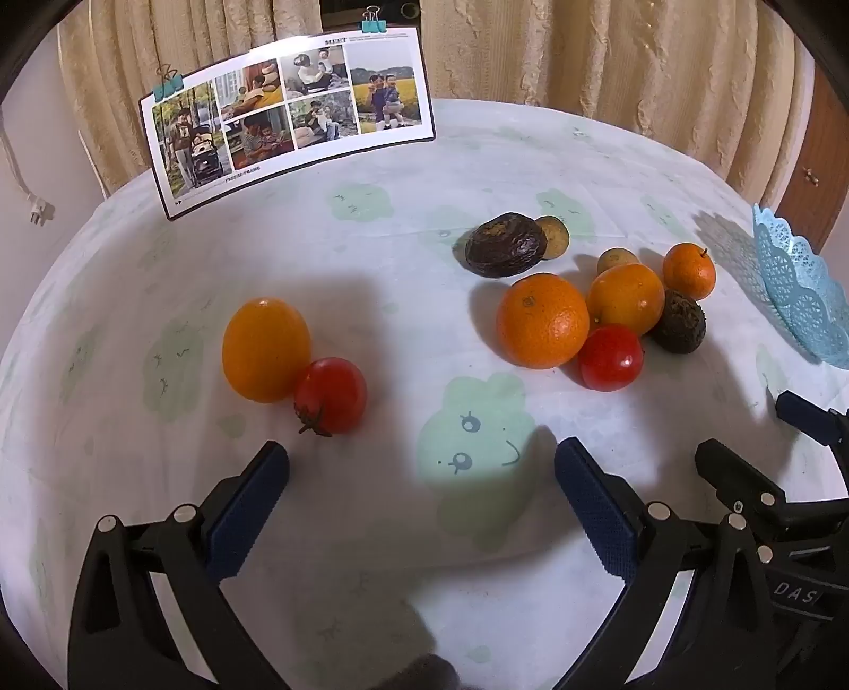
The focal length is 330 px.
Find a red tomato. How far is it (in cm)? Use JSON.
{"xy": [329, 396], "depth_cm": 10.4}
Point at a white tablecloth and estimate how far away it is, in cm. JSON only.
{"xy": [371, 265], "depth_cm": 17.4}
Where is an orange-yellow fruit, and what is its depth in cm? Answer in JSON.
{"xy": [265, 350], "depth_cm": 10.5}
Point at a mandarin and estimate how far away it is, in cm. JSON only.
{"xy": [689, 270], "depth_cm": 14.4}
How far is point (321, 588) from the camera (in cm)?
8.5
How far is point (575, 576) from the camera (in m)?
0.084
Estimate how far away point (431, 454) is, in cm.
11.3
